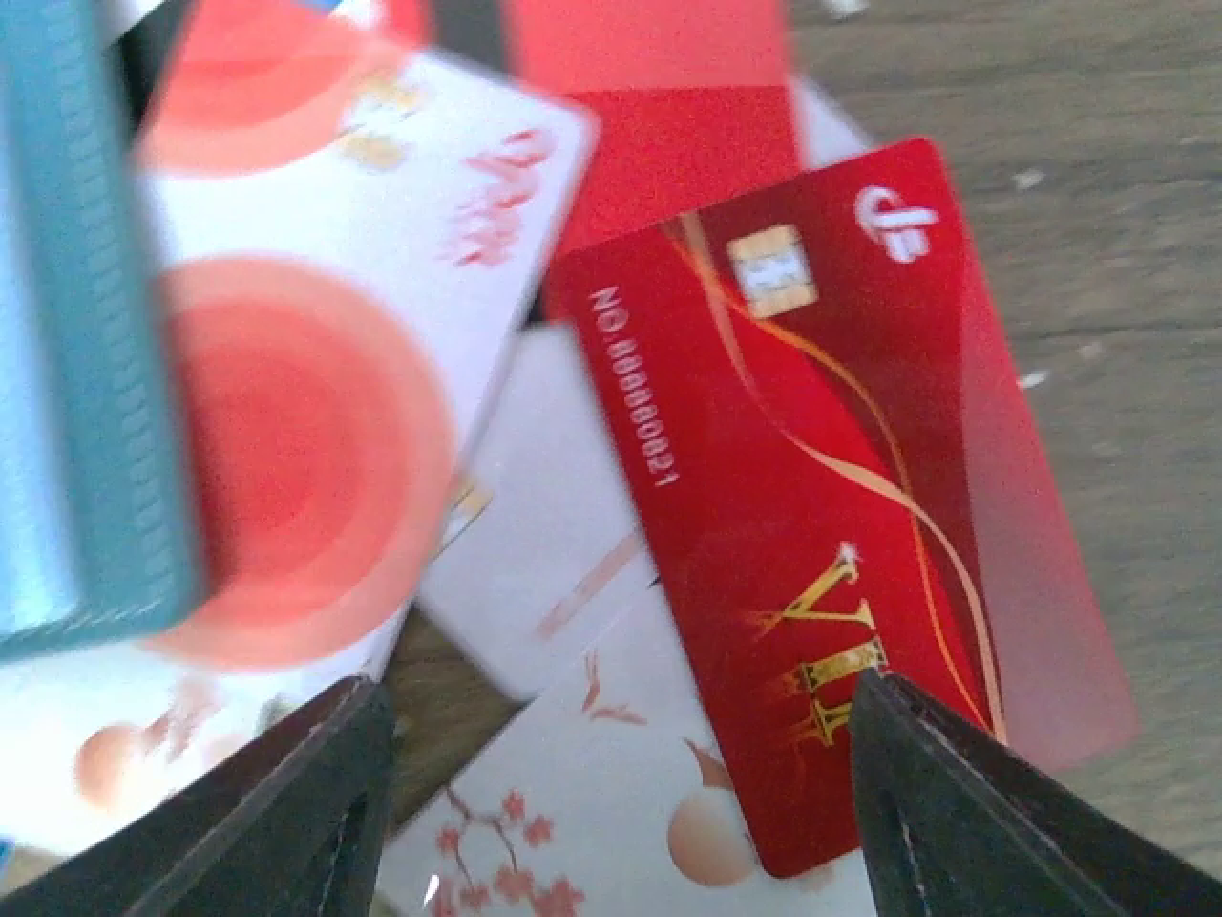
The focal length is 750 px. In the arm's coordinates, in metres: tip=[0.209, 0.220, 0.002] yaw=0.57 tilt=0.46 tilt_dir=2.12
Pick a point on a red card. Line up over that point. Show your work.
Red card: pixel (795, 342)
Going straight down, the gripper lands at: (619, 727)
Offset right in the picture ≈ 0.021 m
Offset up in the picture ≈ 0.048 m
Picture right, in the arm's axes = (cos(yaw), sin(yaw)) = (cos(0.57), sin(0.57)) = (0.842, 0.540)
Picture up, in the arm's axes = (-sin(yaw), cos(yaw)) = (-0.540, 0.842)
Move = offset right × picture right + offset up × picture up = 0.021 × (0.842, 0.540) + 0.048 × (-0.540, 0.842) = (-0.008, 0.052) m
Target = tip + move = (0.209, 0.220) + (-0.008, 0.052) = (0.201, 0.272) m
Length of the move = √((-0.008)² + 0.052²) = 0.053 m
Lined up already (within 0.02 m)? 0.053 ≥ 0.02, so no
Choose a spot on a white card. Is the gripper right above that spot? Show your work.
White card: pixel (596, 810)
Going straight down, the gripper lands at: (619, 727)
Offset right in the picture ≈ -0.002 m
Offset up in the picture ≈ -0.009 m
Picture right, in the arm's axes = (cos(yaw), sin(yaw)) = (cos(0.57), sin(0.57)) = (0.842, 0.540)
Picture up, in the arm's axes = (-sin(yaw), cos(yaw)) = (-0.540, 0.842)
Move = offset right × picture right + offset up × picture up = -0.002 × (0.842, 0.540) + (-0.009) × (-0.540, 0.842) = (0.003, -0.009) m
Target = tip + move = (0.209, 0.220) + (0.003, -0.009) = (0.212, 0.211) m
Length of the move = √(0.003² + (-0.009)²) = 0.009 m
Lined up (within 0.02 m)? 0.009 < 0.02, so yes
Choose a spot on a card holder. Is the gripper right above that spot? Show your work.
Card holder: pixel (100, 549)
Going straight down, the gripper lands at: (619, 727)
Offset right in the picture ≈ -0.061 m
Offset up in the picture ≈ 0.023 m
Picture right, in the arm's axes = (cos(yaw), sin(yaw)) = (cos(0.57), sin(0.57)) = (0.842, 0.540)
Picture up, in the arm's axes = (-sin(yaw), cos(yaw)) = (-0.540, 0.842)
Move = offset right × picture right + offset up × picture up = -0.061 × (0.842, 0.540) + 0.023 × (-0.540, 0.842) = (-0.064, -0.014) m
Target = tip + move = (0.209, 0.220) + (-0.064, -0.014) = (0.145, 0.206) m
Length of the move = √((-0.064)² + (-0.014)²) = 0.066 m
Lined up (within 0.02 m)? 0.066 ≥ 0.02, so no
